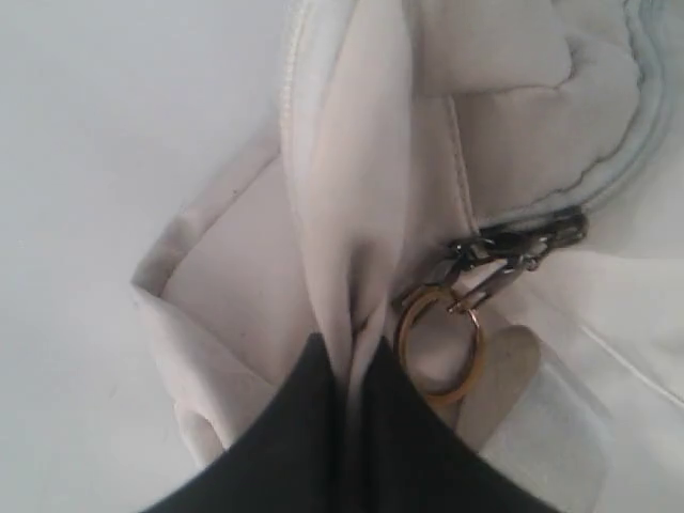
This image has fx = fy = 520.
**what depth is point 36,442 at
Measure in cm. Roughly is fine. Say it as you would aloud.**
twenty centimetres

**How far apart are point 131,123 and point 310,415 in real space, point to point, in cm? Roughly is fine. Say it as you would aloud.**
twenty centimetres

**How far from the camera would you say point 310,415 is, in cm? Roughly is fine. Say it as you would aloud.**
eight centimetres

**quick q: point 78,161 under 40 centimetres from the cam? Write 1 for yes and 0 for no.**
1

**What's the distance from my viewpoint to point 235,103, in cm? Roughly is fine. Say it as you would aloud.**
twenty-six centimetres

**I need the actual distance from point 78,161 to point 16,216, not the on-screen one. Measure in cm. Roughly is fine. Say it as you would aloud.**
three centimetres

